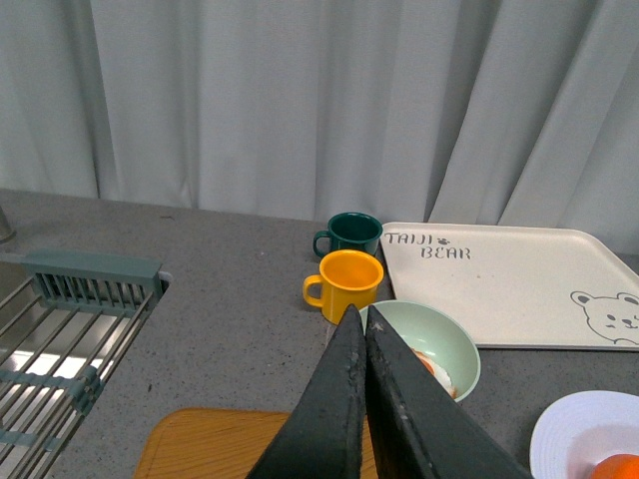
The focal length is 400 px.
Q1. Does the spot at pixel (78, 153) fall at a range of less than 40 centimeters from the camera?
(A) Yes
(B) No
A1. (B)

